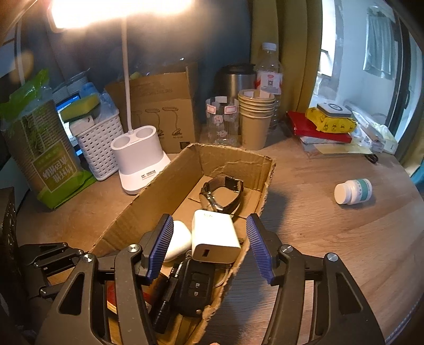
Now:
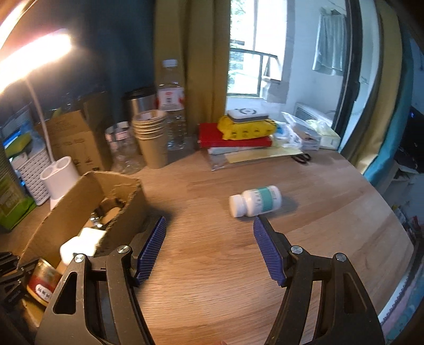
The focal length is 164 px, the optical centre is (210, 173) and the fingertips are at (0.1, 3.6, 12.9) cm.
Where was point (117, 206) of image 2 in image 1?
[223, 186]
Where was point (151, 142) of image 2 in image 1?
[260, 121]
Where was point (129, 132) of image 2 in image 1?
[236, 108]
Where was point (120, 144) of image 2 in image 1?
[226, 118]
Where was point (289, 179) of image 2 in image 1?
[367, 175]
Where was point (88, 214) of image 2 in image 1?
[184, 194]
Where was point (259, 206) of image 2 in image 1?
[360, 195]
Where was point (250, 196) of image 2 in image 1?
[354, 185]
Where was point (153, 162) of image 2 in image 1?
[254, 142]
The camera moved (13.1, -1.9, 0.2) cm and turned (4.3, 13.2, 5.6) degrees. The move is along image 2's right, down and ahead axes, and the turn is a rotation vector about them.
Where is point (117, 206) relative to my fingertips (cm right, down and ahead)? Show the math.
Same point in image 1: (223, 186)
Lens distortion: too large to triangulate
Depth ≈ 25.5 cm
Right of the camera ≈ -16.5 cm
Down from the camera ≈ 5.8 cm
Offset = (right, down, depth) − fingertips = (-16.5, 5.8, 25.5) − (0.1, 3.6, 12.9) = (-16.6, 2.2, 12.6) cm
If I closed now, would that point be between the fingertips? no
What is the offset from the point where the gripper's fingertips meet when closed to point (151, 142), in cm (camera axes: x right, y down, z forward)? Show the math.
Same point in image 1: (260, 121)
Lens distortion: too large to triangulate
Depth ≈ 30.6 cm
Right of the camera ≈ -11.5 cm
Down from the camera ≈ -6.3 cm
Offset = (right, down, depth) − fingertips = (-11.5, -6.3, 30.6) − (0.1, 3.6, 12.9) = (-11.6, -9.9, 17.7) cm
If I closed now, would that point be between the fingertips? no
